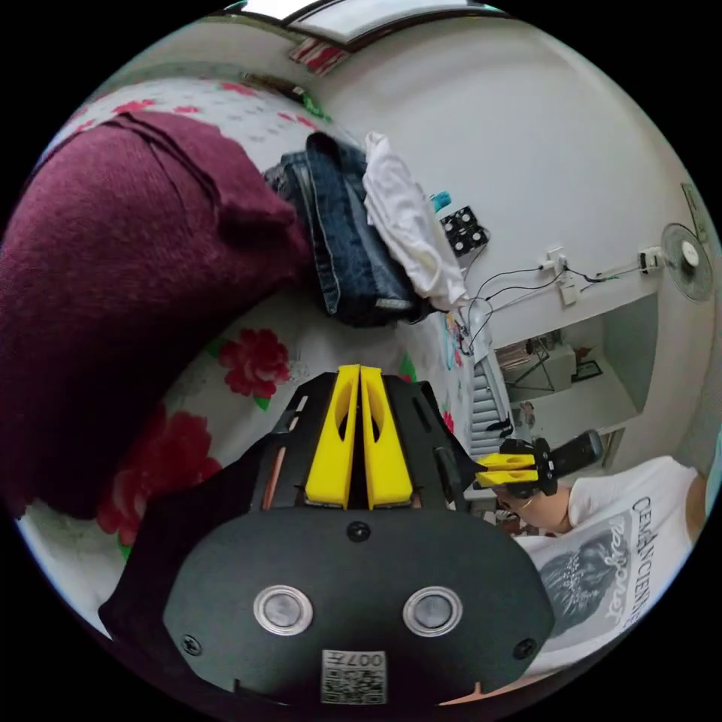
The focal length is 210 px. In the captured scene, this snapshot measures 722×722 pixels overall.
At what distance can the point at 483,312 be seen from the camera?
131.1 cm

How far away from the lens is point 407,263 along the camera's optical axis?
9.09 inches

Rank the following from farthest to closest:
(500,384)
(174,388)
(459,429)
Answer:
(500,384), (459,429), (174,388)

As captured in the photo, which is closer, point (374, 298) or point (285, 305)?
point (374, 298)

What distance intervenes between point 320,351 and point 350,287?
5.12 inches

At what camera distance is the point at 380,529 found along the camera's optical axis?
0.155 feet

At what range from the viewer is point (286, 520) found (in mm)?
48

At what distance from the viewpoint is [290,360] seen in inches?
10.87

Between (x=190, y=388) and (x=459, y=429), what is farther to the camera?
(x=459, y=429)

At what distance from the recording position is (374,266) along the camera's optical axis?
0.770ft

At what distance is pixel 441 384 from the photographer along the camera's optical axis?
2.073 ft

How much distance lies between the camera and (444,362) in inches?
28.11

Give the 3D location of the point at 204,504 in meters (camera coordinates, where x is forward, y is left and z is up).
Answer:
(0.142, 0.152, -0.130)

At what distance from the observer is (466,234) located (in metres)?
1.02

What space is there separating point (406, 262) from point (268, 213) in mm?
160

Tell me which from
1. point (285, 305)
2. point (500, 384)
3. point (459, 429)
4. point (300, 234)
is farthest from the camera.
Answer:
point (500, 384)

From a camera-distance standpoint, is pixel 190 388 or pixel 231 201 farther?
pixel 190 388

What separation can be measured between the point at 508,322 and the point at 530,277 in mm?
358

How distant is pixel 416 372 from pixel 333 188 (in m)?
0.44

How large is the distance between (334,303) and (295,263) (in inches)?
2.45

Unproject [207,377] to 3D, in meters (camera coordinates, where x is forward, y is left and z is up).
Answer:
(0.188, 0.164, -0.010)

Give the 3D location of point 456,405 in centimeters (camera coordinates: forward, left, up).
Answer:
(68.8, -32.7, -13.0)

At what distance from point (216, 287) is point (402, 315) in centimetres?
22.1
